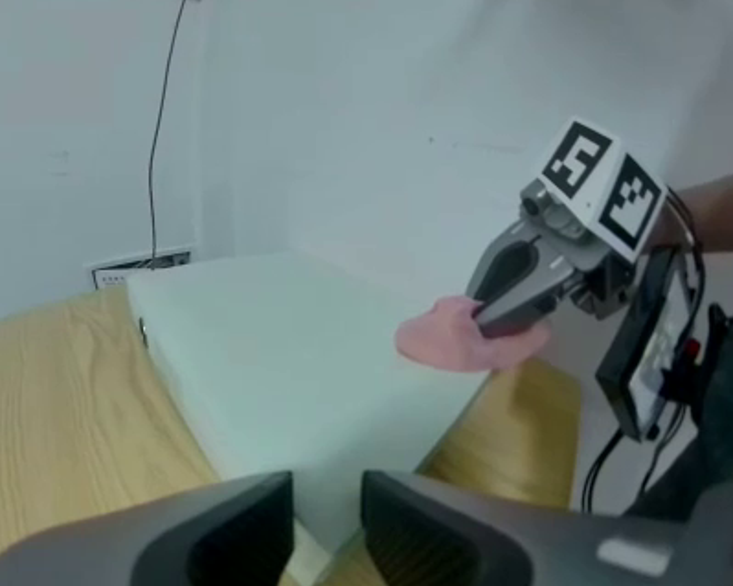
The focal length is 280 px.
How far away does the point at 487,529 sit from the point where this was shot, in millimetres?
54 millimetres
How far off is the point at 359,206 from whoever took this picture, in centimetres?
50.8 centimetres
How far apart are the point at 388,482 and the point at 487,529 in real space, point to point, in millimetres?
46 millimetres
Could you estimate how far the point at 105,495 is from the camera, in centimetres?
9.4 centimetres
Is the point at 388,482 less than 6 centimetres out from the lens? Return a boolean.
false
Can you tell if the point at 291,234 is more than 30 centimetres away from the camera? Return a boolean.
true
